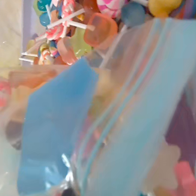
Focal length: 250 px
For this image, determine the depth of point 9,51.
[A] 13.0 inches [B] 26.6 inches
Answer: A
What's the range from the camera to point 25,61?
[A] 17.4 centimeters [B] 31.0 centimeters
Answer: B
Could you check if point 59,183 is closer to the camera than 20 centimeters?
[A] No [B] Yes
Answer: B
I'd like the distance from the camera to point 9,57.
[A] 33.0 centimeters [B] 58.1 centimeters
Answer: A
